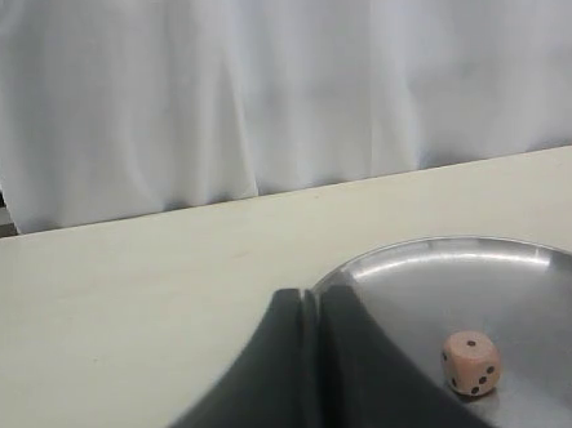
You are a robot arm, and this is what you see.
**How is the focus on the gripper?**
The gripper is blurry and out of focus.

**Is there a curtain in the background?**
Yes, a pale curtain hangs behind the table.

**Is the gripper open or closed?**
It looks closed.

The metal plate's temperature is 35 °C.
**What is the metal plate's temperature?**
The metal plate's temperature is 35 °C.

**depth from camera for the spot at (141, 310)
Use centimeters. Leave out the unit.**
52.6

